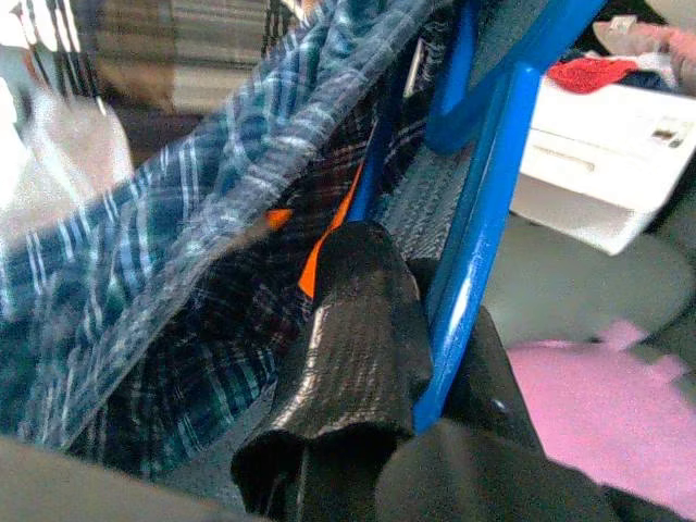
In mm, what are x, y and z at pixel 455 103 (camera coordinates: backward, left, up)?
(-108, -27, 37)

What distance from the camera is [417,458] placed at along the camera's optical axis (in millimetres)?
56

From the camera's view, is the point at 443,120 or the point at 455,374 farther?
the point at 443,120

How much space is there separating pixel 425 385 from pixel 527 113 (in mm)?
45

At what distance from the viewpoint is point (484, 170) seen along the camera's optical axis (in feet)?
0.219

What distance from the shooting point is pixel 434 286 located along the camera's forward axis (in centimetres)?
6.8

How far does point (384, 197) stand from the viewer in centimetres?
13.6

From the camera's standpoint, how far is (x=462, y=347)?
61mm

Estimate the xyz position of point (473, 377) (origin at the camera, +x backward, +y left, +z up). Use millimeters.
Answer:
(-60, -17, -17)

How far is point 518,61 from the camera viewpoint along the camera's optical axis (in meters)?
0.073

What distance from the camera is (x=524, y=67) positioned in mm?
71

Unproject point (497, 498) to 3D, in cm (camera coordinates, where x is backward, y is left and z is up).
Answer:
(-5.1, -1.7, -2.8)

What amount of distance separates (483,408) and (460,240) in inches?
0.93

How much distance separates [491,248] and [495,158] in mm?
14

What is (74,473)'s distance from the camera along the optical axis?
0.048 metres

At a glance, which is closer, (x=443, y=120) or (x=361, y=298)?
(x=361, y=298)

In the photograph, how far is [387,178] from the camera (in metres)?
0.138

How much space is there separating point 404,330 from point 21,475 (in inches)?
1.81

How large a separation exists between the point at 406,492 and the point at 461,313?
0.024m
